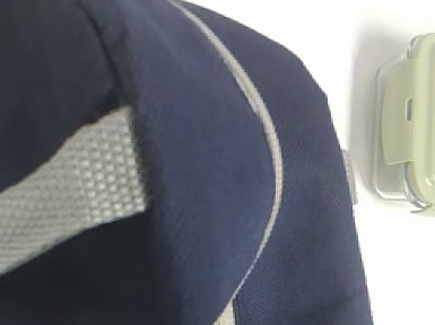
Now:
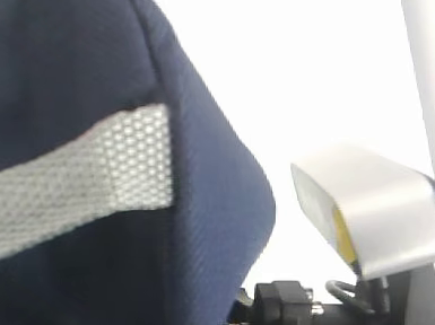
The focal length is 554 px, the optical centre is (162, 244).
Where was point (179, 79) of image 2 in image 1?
moved
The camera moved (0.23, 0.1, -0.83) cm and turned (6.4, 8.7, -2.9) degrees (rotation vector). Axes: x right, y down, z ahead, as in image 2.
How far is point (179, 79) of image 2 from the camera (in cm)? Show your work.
In image 1: it moved, so can't triangulate
Depth ≈ 9.6 cm
